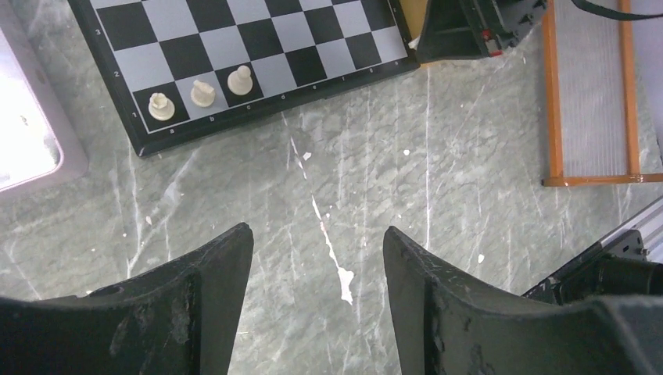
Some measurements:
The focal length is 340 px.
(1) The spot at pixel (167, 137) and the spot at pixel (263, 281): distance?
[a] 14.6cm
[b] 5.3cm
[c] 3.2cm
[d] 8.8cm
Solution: a
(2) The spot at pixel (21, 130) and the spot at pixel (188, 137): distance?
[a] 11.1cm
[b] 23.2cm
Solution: a
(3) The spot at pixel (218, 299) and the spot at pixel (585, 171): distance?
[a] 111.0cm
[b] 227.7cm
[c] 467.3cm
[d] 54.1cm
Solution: d
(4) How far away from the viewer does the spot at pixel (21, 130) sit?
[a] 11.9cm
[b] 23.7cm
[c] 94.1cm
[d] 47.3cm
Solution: b
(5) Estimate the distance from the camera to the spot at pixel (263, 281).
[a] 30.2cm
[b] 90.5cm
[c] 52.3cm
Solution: a
